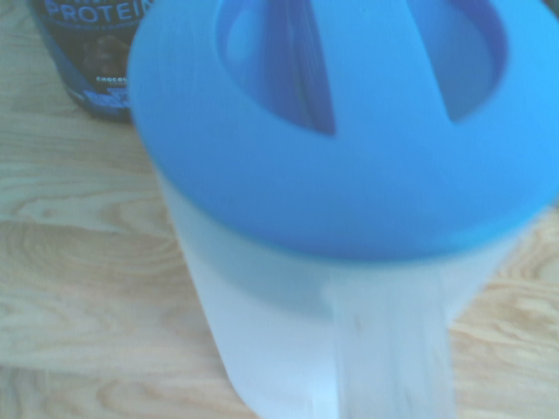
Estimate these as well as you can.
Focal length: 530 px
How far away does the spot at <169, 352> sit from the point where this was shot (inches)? 13.2 in
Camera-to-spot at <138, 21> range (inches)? 14.0 in
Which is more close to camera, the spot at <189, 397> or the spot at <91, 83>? the spot at <189, 397>
